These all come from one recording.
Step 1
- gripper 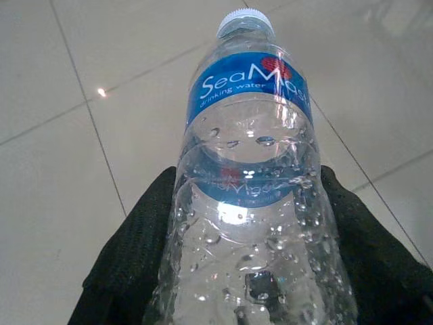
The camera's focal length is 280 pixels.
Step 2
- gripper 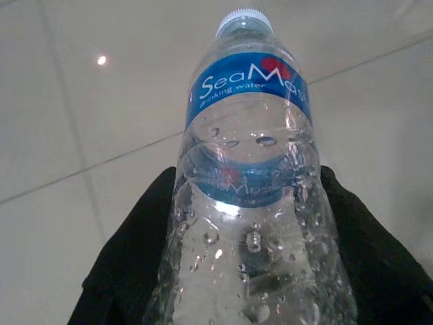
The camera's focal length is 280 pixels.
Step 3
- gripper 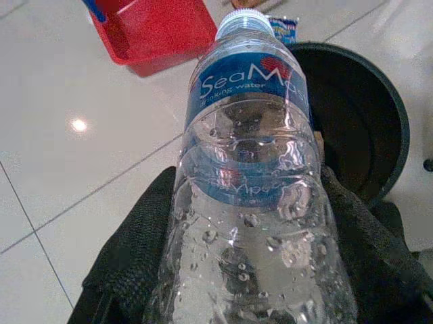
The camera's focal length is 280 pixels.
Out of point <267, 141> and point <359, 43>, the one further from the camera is point <359, 43>.
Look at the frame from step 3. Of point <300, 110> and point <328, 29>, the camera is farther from point <328, 29>.
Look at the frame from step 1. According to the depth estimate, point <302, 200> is 75 millimetres from the camera.
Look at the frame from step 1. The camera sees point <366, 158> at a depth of 683 millimetres.
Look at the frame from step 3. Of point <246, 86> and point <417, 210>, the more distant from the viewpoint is point <417, 210>.
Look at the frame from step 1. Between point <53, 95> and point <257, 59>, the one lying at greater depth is point <53, 95>.
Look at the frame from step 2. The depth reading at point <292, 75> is 110 millimetres.
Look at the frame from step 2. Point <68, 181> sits 751 millimetres from the camera.
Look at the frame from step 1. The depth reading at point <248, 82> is 94 millimetres.
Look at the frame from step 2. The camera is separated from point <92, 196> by 733 millimetres.
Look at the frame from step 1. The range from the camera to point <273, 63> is 100 millimetres.
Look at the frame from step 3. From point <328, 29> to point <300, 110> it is 680 millimetres.
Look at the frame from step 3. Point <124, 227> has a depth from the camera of 71 millimetres.
